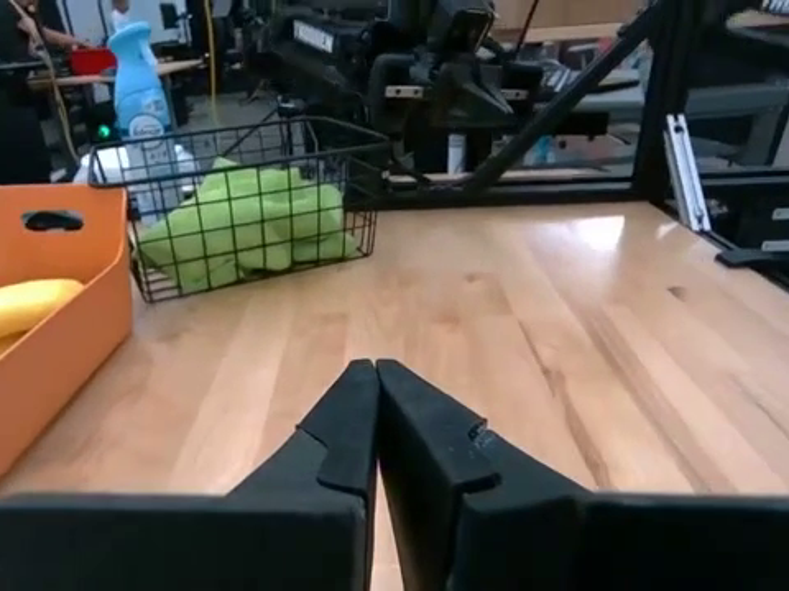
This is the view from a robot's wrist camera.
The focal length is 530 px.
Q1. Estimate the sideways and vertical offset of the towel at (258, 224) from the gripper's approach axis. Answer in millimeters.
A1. 76 mm to the left / 49 mm down

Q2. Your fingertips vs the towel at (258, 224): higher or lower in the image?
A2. lower

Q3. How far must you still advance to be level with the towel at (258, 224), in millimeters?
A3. roughly 409 mm

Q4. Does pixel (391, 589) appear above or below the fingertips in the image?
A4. below

